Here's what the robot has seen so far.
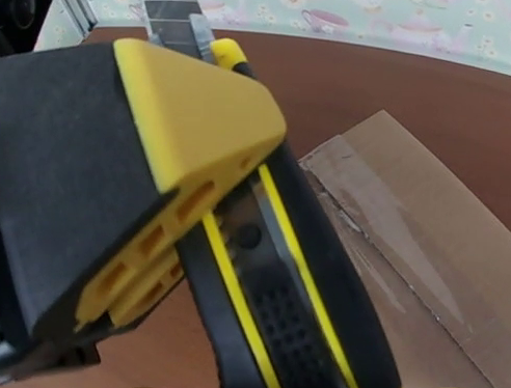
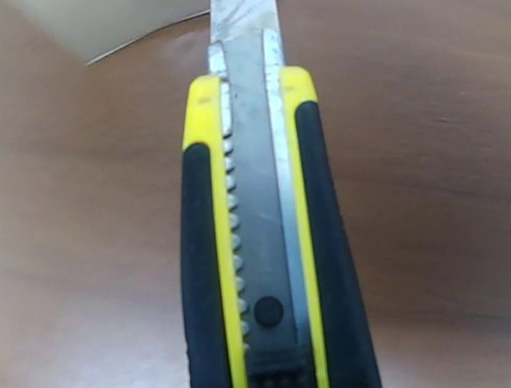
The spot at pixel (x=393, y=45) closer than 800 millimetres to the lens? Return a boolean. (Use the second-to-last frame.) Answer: true
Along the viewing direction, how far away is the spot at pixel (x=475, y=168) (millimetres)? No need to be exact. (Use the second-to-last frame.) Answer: 418 millimetres
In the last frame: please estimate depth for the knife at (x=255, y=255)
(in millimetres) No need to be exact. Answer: 77 millimetres
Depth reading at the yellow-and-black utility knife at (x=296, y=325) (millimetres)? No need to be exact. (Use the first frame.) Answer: 85 millimetres
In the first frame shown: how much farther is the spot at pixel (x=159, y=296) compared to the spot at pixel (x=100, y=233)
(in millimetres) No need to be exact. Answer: 45 millimetres
